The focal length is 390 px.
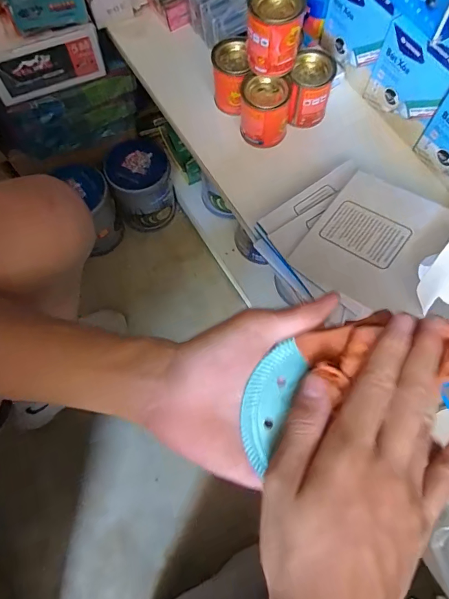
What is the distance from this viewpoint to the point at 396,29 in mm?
362

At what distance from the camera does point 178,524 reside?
676 mm

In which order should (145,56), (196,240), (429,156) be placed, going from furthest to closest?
(196,240)
(145,56)
(429,156)

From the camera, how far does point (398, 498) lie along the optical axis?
0.214 meters

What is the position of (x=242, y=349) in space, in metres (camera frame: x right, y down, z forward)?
(0.011, 0.028, 0.242)

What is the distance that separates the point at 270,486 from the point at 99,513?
0.546m

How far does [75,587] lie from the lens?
640mm

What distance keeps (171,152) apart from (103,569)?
71.4 centimetres

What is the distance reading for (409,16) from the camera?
349 millimetres

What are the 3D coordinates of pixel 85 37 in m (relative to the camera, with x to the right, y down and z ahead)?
(-0.184, -0.349, 0.476)

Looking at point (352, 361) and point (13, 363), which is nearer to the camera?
point (352, 361)

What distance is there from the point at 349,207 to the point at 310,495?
272 mm

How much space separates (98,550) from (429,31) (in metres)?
0.811

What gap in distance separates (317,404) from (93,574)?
1.969 feet

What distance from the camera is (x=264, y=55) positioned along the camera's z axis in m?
0.368

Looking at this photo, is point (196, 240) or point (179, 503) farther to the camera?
point (196, 240)

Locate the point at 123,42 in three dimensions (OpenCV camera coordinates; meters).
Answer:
(-0.142, -0.367, 0.510)

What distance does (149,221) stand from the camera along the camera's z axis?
30.42 inches

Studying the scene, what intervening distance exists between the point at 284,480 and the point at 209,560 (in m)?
0.527

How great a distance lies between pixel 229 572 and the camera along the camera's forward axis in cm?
63.5

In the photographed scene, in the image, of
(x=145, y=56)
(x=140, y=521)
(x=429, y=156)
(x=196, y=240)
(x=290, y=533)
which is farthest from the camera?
(x=196, y=240)

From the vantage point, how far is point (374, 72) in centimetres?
42.2
